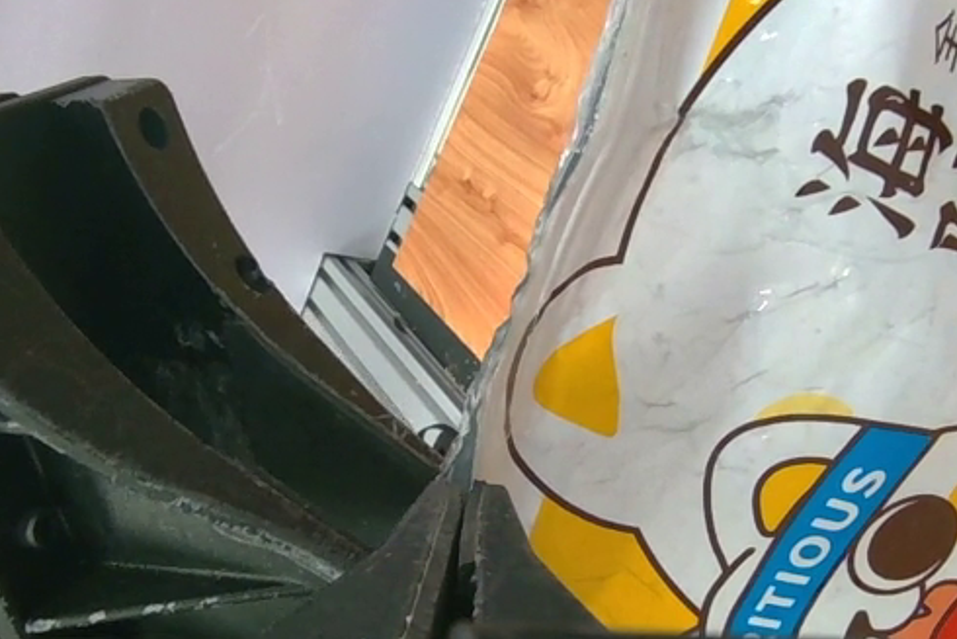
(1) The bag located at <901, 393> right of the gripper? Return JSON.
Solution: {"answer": true}
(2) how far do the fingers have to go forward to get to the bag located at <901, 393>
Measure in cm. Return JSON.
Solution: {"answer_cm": 3.1}
